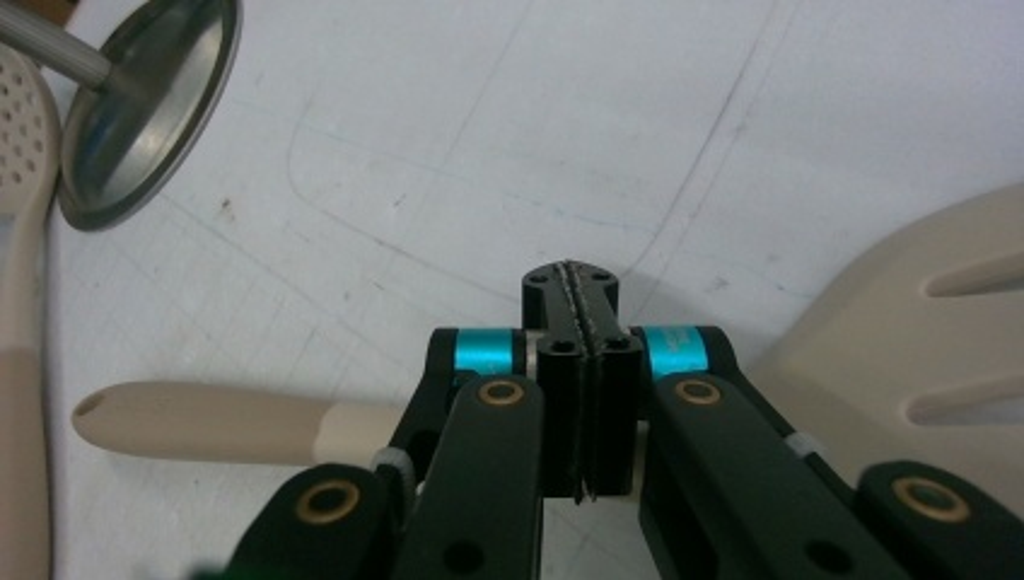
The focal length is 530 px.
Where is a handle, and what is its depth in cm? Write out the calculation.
Location: (194, 421)
Edges: (233, 460), (238, 390)
Span in pixels = sqrt((238 - 233)^2 + (460 - 390)^2) = 70 px
Physical span: about 1.9 cm
Distance from the camera = focal length * physical span / span in pixels = 530 * 1.9 / 70 = 14.4 cm
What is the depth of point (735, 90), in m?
0.113
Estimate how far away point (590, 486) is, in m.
0.072
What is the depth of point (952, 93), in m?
0.093
